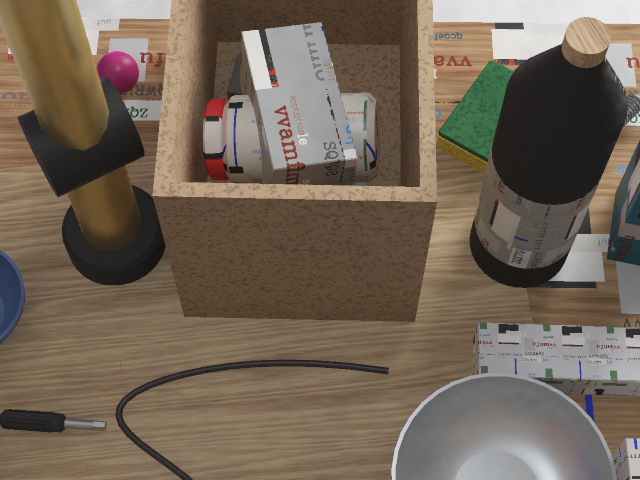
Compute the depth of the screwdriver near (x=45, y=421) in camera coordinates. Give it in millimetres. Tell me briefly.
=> 982 mm, roughly.
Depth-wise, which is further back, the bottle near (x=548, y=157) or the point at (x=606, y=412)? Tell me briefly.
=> That would be the point at (x=606, y=412).
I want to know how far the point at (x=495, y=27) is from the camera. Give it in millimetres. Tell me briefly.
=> It's about 1179 mm away.
